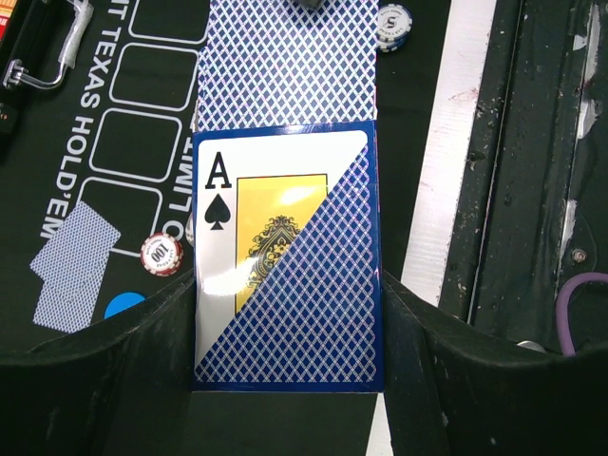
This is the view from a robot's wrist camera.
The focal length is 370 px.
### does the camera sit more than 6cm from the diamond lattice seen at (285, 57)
Yep.

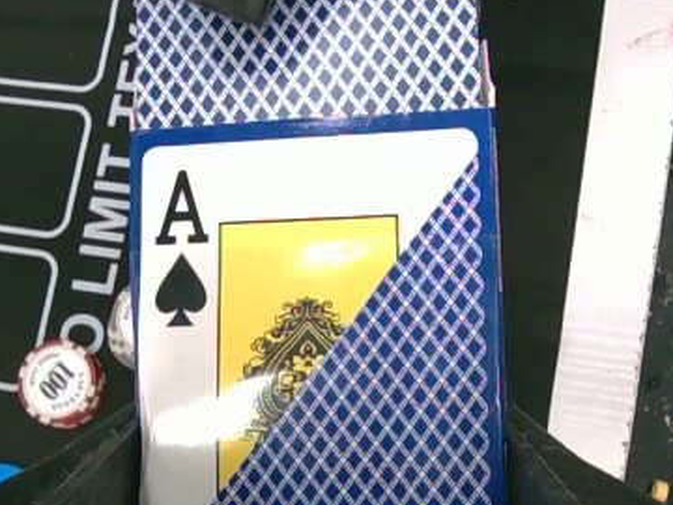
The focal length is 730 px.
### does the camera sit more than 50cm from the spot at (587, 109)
Nope.

